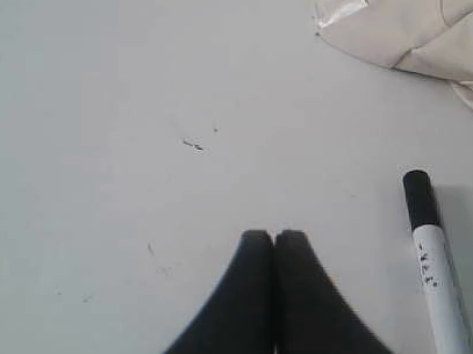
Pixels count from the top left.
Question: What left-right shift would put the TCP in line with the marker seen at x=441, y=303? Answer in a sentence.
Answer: The off-center distance of the marker seen at x=441, y=303 from the gripper centerline is 6.5 cm to the right.

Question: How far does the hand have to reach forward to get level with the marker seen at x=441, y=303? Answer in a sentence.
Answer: In the pointing direction, the distance still to close between the jaws and the marker seen at x=441, y=303 is 8.0 cm.

